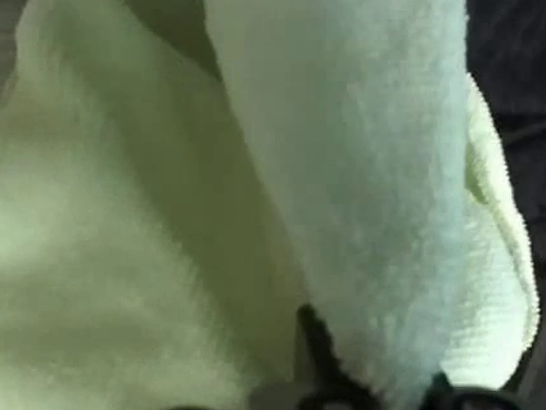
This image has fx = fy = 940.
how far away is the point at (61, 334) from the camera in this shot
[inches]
6.6 inches.
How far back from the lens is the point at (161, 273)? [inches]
6.6 inches.
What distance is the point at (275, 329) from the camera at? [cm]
16.3 centimeters.
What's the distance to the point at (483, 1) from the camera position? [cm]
41.4 centimeters.
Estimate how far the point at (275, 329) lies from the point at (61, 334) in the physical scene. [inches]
1.6 inches.
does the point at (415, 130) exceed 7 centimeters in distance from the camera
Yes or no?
Yes.
